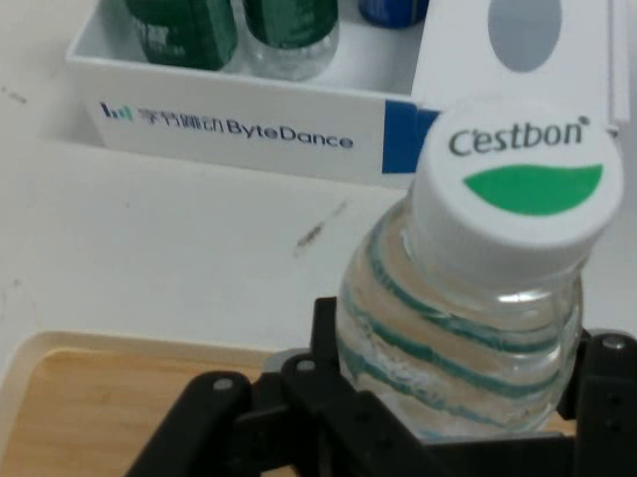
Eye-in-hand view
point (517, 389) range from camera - 0.147 m
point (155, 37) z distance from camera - 0.408 m
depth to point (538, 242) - 0.117 m
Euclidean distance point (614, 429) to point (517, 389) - 0.037 m
